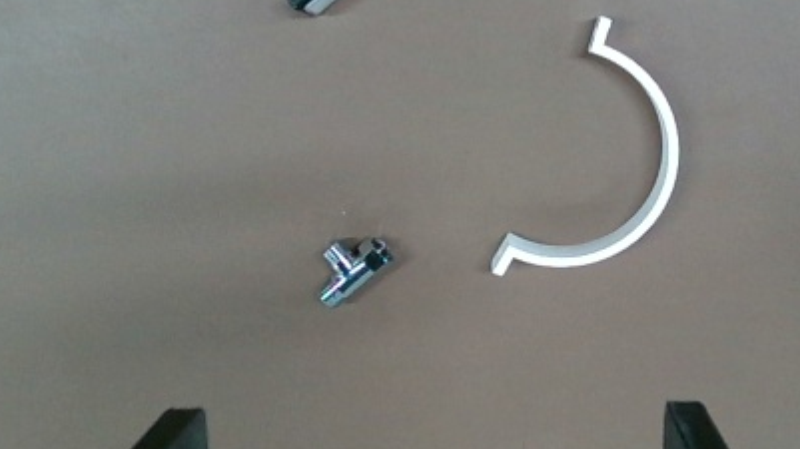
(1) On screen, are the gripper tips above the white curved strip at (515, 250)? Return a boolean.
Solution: False.
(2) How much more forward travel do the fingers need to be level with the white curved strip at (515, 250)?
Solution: Roughly 37.8 cm ahead of the tips.
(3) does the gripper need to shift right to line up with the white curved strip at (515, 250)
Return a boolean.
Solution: true
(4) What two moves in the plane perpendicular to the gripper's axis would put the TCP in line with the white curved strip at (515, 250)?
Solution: Shift 2.8 cm to the right and 5.6 cm down.
